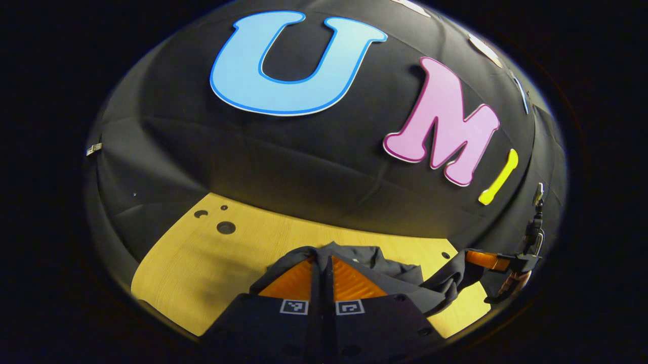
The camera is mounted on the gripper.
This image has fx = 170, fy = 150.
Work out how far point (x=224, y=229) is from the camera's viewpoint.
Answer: ~36.9 cm.
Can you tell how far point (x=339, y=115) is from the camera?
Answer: ~28.1 cm.
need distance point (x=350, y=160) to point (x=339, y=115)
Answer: ~11.4 cm.
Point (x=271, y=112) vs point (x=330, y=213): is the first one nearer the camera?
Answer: Yes.
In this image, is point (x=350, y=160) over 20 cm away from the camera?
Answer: Yes.
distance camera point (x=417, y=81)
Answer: ~22.2 cm.
